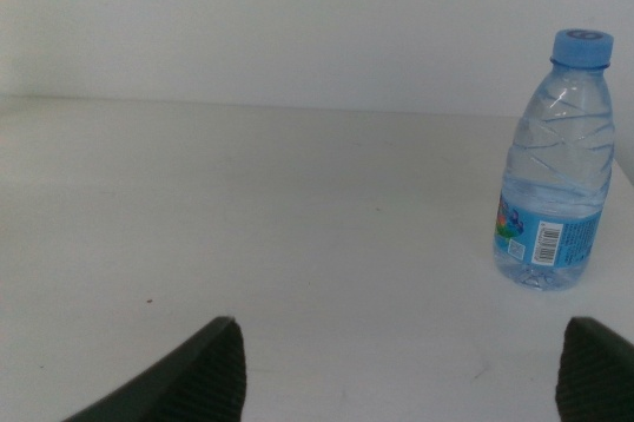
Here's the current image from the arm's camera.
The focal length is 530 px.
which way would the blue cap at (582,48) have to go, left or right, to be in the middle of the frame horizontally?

left

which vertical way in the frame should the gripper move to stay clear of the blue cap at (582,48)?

down

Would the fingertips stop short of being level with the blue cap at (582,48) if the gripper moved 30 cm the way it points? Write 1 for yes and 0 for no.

0

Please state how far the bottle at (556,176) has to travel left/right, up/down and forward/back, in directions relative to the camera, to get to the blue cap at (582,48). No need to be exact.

0 cm right; 7 cm up; 3 cm back

